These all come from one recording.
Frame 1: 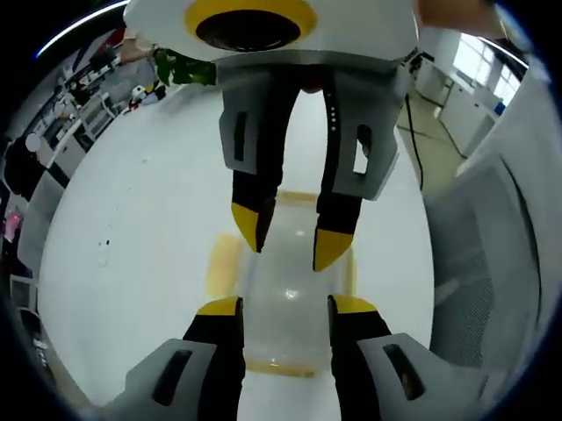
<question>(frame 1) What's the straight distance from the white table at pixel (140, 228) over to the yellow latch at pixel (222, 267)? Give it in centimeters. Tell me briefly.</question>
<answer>Straight line: 18.2 centimeters.</answer>
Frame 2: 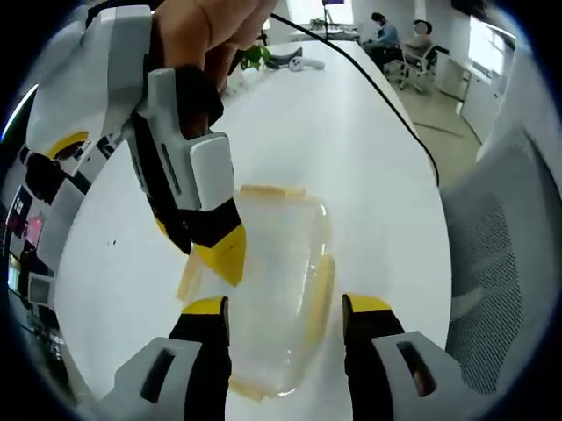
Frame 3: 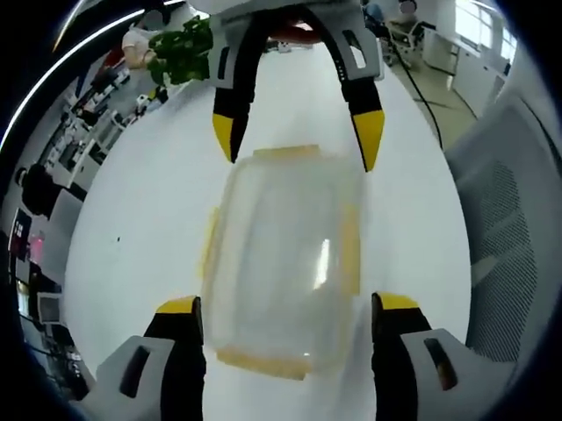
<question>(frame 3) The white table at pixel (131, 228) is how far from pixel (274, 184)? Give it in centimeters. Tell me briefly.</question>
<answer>Straight line: 29.8 centimeters.</answer>
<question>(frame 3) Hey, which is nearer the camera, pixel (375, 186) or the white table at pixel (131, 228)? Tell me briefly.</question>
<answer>Pixel (375, 186) is nearer.</answer>
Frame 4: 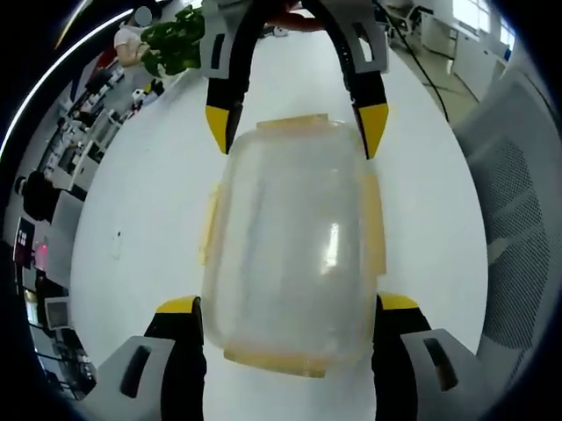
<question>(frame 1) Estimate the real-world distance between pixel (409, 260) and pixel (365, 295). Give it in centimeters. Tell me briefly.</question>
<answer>That's roughly 9.1 centimeters.</answer>
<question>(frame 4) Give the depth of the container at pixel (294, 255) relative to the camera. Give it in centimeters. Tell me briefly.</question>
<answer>The depth is 20.4 centimeters.</answer>
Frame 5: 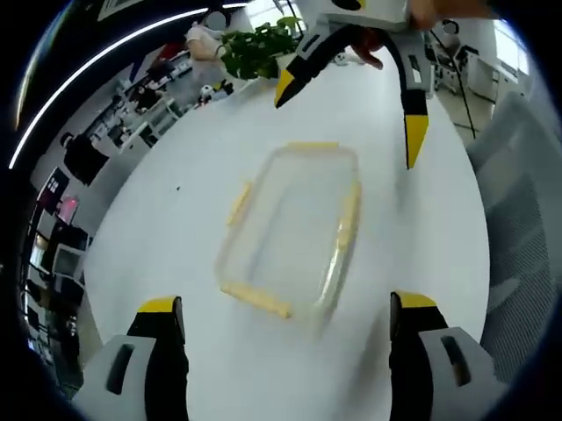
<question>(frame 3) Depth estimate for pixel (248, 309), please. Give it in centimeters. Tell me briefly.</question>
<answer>17.5 centimeters from the camera.</answer>
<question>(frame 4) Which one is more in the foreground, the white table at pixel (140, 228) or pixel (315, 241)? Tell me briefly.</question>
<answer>Pixel (315, 241), by the look of it.</answer>
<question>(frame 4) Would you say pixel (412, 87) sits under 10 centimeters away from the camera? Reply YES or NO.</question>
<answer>NO</answer>
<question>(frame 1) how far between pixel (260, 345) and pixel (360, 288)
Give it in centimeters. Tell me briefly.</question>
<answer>Roughly 14.5 centimeters in a straight line.</answer>
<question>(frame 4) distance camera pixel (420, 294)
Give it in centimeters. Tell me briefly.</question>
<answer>Roughly 12.7 centimeters from the viewpoint.</answer>
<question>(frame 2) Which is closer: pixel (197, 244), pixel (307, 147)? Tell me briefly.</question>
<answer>Pixel (197, 244), by the look of it.</answer>
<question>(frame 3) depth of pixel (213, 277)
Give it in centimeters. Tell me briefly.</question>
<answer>It's 19.9 centimeters away.</answer>
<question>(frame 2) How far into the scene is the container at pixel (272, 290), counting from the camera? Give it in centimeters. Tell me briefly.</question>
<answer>About 19.2 centimeters.</answer>
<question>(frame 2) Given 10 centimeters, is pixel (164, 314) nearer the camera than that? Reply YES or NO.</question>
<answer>NO</answer>
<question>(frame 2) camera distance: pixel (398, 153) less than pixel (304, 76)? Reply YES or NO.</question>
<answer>YES</answer>
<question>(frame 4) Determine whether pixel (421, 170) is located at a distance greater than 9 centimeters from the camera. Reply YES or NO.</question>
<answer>YES</answer>
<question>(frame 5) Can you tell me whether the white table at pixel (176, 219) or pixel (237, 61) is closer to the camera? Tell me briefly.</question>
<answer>The white table at pixel (176, 219) is in front.</answer>
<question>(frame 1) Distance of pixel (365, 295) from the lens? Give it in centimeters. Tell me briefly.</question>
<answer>Maybe 20.7 centimeters.</answer>
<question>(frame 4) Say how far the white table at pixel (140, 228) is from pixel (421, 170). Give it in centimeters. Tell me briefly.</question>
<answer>It comes to 42.1 centimeters.</answer>
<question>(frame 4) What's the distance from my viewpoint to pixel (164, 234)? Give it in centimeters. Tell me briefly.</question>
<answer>Roughly 22.7 centimeters from the viewpoint.</answer>
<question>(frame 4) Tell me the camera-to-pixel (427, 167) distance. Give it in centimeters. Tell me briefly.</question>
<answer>Depth: 16.8 centimeters.</answer>
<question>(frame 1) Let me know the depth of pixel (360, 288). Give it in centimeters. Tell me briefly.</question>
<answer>The camera is 21.2 centimeters from pixel (360, 288).</answer>
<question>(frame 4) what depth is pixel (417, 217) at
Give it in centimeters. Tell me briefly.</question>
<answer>Close to 15.4 centimeters.</answer>
